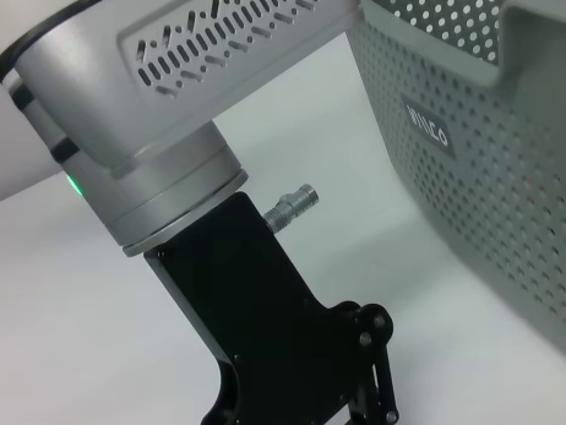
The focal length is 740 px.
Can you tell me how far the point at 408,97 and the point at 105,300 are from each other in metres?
0.292

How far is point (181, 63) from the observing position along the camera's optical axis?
0.760 feet

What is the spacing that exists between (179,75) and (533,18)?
10.7 cm

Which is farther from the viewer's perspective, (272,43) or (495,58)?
(495,58)

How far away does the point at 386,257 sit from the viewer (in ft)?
1.544

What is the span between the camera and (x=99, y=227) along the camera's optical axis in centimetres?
65.7

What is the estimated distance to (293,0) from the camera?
0.798 feet

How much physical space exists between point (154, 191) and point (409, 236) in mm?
262

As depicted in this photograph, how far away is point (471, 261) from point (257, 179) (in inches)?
9.75

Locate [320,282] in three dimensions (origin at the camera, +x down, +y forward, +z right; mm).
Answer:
(45, 476, 24)

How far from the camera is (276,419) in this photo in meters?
0.276

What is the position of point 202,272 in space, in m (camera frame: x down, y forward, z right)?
(0.021, 0.261, -0.028)

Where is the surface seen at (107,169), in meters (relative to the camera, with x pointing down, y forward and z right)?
(-0.014, 0.243, -0.057)

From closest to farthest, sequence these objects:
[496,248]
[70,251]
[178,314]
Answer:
[496,248]
[178,314]
[70,251]

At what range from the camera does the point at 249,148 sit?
0.669 meters

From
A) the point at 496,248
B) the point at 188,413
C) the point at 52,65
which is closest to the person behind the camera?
the point at 52,65

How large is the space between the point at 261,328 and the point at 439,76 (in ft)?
0.442

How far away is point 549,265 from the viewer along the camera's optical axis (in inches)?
12.21

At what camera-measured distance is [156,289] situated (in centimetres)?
54.2

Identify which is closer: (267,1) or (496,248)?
(267,1)

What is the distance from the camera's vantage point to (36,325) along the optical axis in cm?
56.6

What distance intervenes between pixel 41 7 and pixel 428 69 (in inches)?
6.58

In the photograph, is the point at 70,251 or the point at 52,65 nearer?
the point at 52,65
